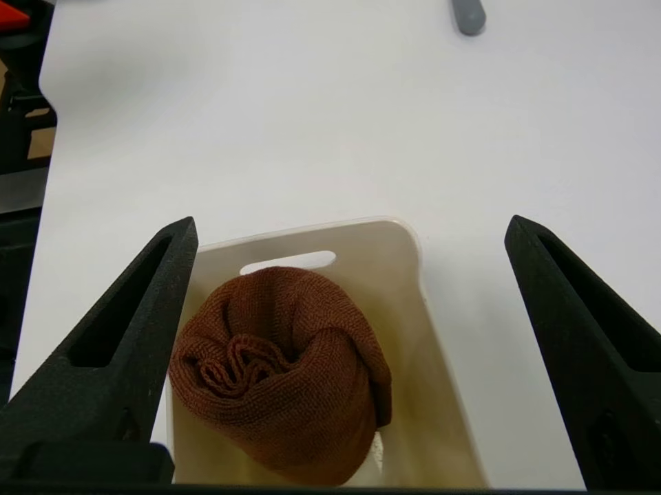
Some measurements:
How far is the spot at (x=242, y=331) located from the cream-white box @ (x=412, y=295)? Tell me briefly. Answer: That's roughly 0.070m.
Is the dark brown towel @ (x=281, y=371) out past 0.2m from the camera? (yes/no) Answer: No.
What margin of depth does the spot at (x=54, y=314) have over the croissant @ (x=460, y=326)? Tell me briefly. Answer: There isn't a croissant in this view.
